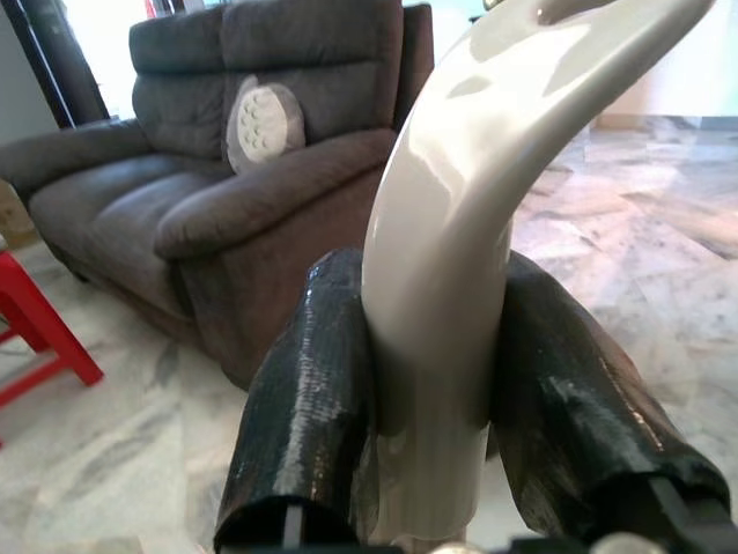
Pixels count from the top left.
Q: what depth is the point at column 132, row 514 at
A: 91.2 centimeters
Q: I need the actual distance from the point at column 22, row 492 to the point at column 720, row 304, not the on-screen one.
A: 166.9 centimeters
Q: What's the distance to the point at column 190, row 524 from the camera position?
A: 88.2 centimeters
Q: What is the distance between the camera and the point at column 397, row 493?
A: 9.0 centimeters
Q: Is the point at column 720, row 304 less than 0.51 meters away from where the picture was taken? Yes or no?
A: no
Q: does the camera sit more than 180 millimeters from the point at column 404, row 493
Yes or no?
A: no
